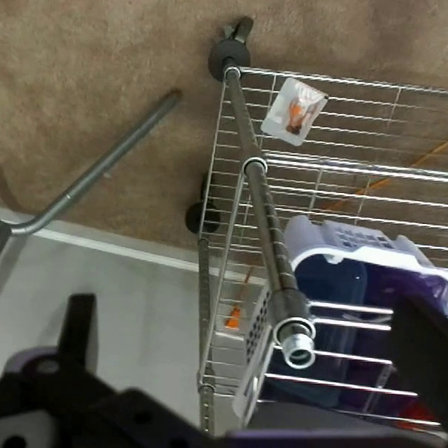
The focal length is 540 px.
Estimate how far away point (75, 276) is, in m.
1.332
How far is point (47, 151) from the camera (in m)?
1.395
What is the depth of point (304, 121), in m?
1.088
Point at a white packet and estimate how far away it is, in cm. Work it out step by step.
Position in the image: (292, 113)
Endpoints: (280, 137), (308, 86)
Apparent span = sqrt((308 - 280)**2 + (137 - 86)**2) = 58 px
True span ~ 11.1 cm
Depth = focal length * true span / apparent span = 540 * 11.1 / 58 = 103.3 cm
